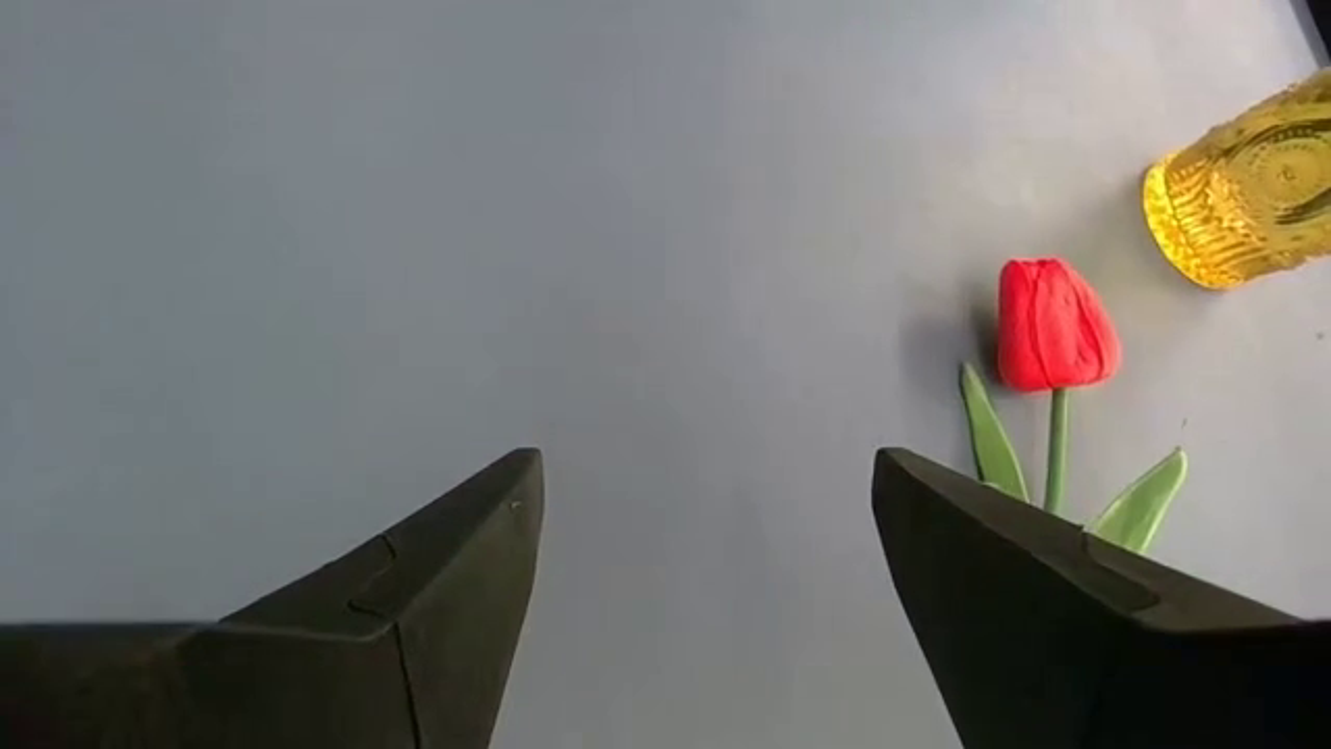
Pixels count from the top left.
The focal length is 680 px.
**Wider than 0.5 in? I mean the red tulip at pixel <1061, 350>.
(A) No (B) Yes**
(B)

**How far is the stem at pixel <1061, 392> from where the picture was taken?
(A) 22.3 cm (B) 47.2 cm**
(A)

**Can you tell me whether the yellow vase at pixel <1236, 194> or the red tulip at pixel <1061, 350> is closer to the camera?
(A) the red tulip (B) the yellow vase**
(A)

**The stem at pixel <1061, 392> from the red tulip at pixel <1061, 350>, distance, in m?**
0.023 m

